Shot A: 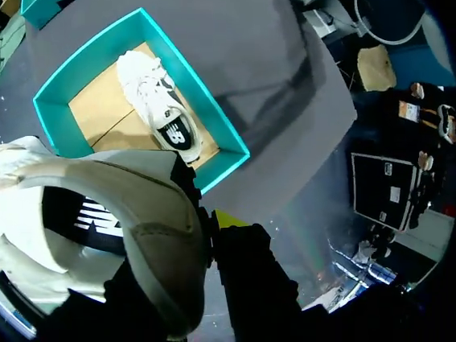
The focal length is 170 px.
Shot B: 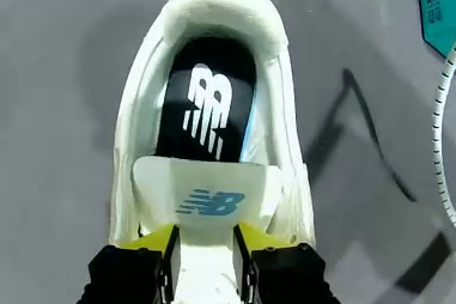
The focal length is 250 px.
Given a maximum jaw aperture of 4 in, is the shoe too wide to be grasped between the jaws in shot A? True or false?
false
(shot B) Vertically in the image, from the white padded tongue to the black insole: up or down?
up
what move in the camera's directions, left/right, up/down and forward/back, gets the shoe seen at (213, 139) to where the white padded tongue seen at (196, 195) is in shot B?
left 0.3 in / down 1.0 in / back 0.6 in
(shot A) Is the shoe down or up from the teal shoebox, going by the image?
down
